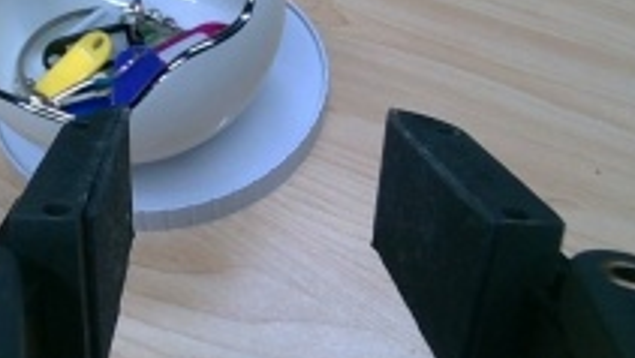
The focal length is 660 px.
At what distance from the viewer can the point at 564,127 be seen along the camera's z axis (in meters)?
0.33

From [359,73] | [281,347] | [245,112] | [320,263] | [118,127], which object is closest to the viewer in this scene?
[118,127]

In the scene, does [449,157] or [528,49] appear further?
[528,49]

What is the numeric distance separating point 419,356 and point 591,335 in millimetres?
197

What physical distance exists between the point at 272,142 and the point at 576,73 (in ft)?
0.54

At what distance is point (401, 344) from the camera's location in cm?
26.2

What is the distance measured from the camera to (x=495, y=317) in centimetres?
8.2

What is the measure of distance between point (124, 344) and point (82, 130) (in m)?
0.17

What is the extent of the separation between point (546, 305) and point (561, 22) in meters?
0.33

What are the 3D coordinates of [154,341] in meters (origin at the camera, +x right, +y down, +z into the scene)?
(-0.063, 0.064, 0.253)

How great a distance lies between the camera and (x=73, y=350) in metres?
0.08

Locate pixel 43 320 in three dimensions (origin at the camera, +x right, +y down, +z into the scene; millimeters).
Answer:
(-32, 17, 74)

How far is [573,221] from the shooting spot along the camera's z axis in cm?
30.0

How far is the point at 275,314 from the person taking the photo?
26.4cm

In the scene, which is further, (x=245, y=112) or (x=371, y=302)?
(x=245, y=112)

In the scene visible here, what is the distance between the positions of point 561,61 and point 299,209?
0.535ft

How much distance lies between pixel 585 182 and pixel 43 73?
0.809ft

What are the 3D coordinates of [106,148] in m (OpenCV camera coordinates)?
(-0.030, -0.004, 0.090)

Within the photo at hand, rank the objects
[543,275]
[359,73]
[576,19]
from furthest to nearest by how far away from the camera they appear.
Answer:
[576,19]
[359,73]
[543,275]

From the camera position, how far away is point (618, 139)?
328mm

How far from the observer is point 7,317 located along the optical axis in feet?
0.20

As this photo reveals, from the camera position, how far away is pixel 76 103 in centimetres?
26.9

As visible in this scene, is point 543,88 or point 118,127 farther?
point 543,88
